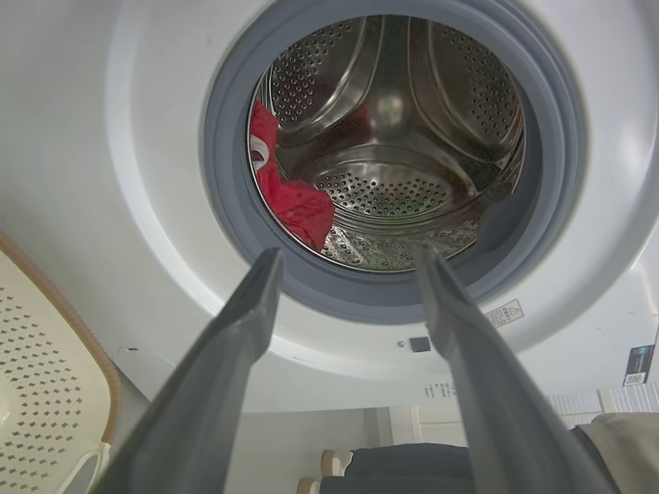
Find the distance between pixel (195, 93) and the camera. Pixel (195, 93) appears at a camera distance of 30.5 cm.
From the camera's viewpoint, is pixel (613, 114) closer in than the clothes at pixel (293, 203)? yes
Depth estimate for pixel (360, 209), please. From where the picture was taken, pixel (360, 209) is about 77.5 cm away.
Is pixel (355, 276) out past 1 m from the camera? no
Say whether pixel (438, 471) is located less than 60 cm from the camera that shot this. no
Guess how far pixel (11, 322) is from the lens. From the lens, pixel (11, 322) is about 37.3 cm away.
